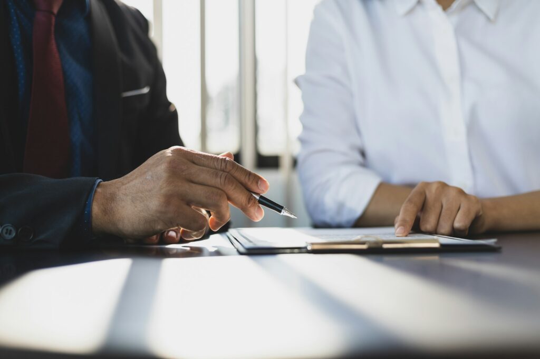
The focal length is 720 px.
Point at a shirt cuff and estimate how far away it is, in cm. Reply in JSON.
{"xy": [88, 216], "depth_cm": 81.1}
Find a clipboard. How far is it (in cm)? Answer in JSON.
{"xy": [350, 242], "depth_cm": 73.5}
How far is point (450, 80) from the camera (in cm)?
125.2
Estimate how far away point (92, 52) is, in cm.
114.5
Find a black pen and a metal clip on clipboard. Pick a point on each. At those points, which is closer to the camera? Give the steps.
Black pen: pixel (273, 205), depth ≈ 84.1 cm
Metal clip on clipboard: pixel (374, 244), depth ≈ 73.2 cm
Comparison: 73.2 < 84.1
Closer to the camera: metal clip on clipboard
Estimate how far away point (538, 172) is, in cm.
123.6
